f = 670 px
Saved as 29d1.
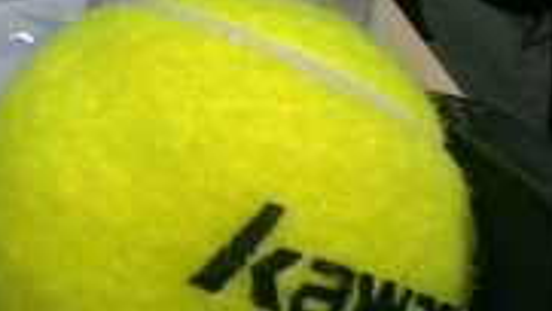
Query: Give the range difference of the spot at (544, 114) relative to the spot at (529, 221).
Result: The spot at (544, 114) sits 53.7 in further back.
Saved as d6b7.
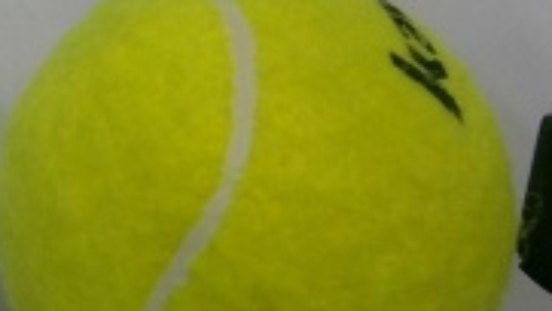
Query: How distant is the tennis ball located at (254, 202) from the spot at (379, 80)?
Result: It's about 0.7 in.
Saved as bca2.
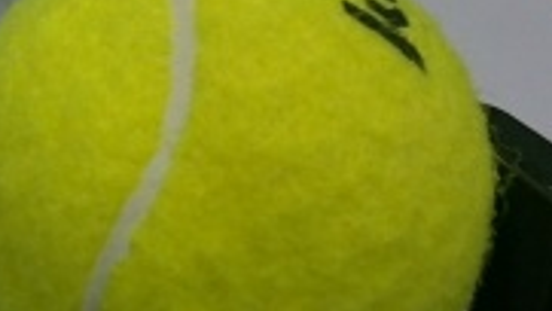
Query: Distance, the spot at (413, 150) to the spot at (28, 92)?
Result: Estimated: 1.4 in.
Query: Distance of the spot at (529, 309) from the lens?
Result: Estimated at 3.3 in.
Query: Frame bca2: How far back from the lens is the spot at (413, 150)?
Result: 2.4 in.
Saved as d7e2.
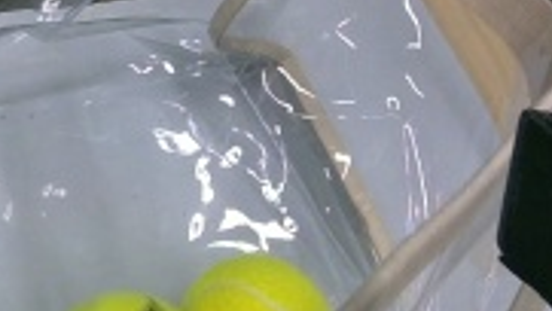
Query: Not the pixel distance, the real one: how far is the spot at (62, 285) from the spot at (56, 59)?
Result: ~5.1 in
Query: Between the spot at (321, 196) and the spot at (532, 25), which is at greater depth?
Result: The spot at (321, 196) is further away.
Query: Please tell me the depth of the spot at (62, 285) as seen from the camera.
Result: Approximately 12.2 in.
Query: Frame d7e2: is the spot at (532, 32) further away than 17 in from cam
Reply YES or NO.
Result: NO
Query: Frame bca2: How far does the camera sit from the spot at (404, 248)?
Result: About 2.4 in from the camera.
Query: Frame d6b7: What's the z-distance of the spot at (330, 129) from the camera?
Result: I'd say 2.5 in.
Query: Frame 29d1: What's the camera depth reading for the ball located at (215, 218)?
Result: 2.6 in, roughly.
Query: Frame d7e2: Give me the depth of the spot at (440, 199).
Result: About 15.3 in from the camera.
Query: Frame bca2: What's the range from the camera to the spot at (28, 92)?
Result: Close to 2.3 in.
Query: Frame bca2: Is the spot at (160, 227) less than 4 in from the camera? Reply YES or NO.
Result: YES
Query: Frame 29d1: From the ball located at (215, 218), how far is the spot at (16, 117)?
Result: 1.0 in
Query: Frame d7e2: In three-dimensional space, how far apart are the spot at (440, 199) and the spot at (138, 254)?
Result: Roughly 6.6 in.
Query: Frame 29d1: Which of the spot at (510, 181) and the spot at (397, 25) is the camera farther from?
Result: Looks like the spot at (397, 25).
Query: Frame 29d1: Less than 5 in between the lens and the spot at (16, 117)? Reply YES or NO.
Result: YES
